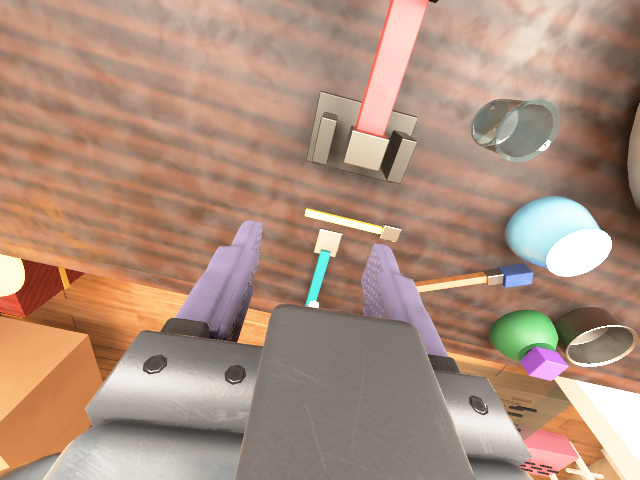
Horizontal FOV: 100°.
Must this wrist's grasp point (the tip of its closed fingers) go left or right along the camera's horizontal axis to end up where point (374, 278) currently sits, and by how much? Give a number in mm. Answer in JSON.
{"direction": "right", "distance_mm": 31}

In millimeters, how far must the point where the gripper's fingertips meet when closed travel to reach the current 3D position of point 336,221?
287

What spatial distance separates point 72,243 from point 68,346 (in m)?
1.343

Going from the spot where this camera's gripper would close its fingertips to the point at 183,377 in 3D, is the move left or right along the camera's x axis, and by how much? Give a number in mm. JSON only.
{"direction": "left", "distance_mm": 27}

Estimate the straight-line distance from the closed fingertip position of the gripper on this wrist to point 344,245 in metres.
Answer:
0.319

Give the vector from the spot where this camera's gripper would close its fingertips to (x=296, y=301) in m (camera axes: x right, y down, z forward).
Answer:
(-0.045, 0.117, 0.389)

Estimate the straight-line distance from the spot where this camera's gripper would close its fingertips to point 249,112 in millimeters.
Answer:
301

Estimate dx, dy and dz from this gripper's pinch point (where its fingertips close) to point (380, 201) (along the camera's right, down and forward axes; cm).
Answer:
(9.9, -6.9, 27.0)

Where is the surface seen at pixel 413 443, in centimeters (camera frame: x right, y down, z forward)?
(1.3, 2.8, 3.7)

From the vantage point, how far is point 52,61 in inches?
14.22

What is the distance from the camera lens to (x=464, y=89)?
34.6cm

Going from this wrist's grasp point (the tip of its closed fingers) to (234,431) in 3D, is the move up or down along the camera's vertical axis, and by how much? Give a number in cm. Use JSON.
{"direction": "down", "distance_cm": 3.1}

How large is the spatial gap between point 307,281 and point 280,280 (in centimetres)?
5.2

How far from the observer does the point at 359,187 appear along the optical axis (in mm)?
419

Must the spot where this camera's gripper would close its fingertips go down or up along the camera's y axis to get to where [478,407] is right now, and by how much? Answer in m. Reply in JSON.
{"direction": "down", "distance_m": 0.034}

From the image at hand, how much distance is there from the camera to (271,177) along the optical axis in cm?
42.1

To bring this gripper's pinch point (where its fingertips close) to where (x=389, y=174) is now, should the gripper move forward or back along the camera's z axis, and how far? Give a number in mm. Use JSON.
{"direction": "forward", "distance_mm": 154}

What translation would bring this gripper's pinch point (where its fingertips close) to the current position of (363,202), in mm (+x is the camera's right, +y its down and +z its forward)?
(72, -67, 273)

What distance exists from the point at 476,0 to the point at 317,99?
0.205 m

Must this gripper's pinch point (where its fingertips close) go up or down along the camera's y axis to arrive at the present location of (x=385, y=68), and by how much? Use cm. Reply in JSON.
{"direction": "up", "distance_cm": 16.9}
